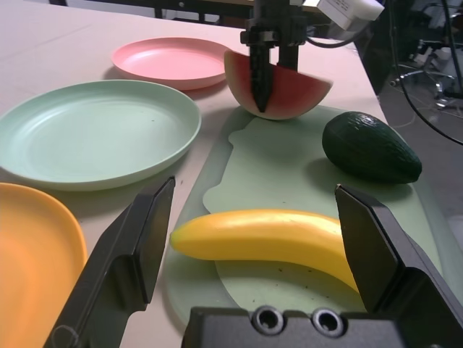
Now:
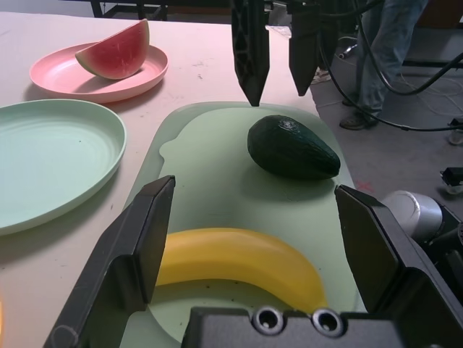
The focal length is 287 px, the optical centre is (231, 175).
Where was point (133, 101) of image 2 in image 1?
[202, 92]
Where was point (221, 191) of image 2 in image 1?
[290, 182]
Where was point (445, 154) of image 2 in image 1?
out of view
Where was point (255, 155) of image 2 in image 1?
[330, 149]
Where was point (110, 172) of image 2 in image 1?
[185, 149]
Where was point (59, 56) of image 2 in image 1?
[137, 46]
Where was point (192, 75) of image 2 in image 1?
hidden
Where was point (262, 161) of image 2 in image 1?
[337, 156]
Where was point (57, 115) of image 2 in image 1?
[134, 95]
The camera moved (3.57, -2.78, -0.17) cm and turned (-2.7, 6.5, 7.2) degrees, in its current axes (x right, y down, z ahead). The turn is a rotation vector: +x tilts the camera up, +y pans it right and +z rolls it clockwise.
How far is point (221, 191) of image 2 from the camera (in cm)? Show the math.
In image 1: (290, 182)
Lens distortion: small
Without the rotation = (290, 182) rotated by (2.7, -6.5, -7.2) degrees = (256, 163)
Disparity in x = 256 - 221 = 35 px
Pixels from centre = 256 - 231 = 25 px
Depth = (focal length · move right - pixels from centre · move ahead) / disparity = (287 · 3.57 - 25 · (-0.17)) / 35 = (1024.59 - (-4.25)) / 35 = 1028.84 / 35 = 29.4 cm
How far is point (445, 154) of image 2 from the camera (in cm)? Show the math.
In image 1: out of view, so can't triangulate
Estimated depth ≈ 164.6 cm
